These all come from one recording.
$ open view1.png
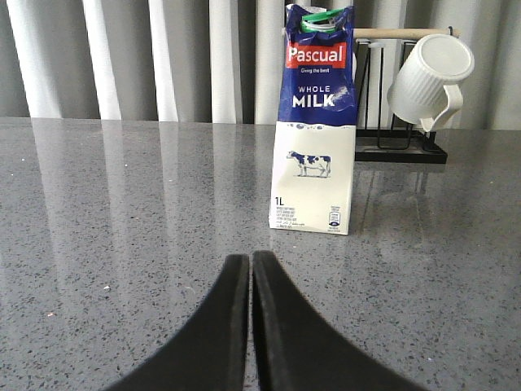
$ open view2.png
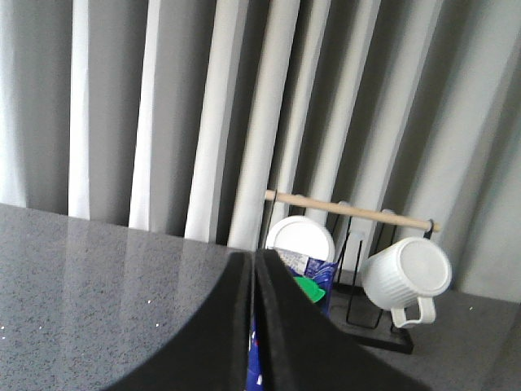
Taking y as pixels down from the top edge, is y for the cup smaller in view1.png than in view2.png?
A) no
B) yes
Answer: B)
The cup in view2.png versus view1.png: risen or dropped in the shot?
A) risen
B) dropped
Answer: B)
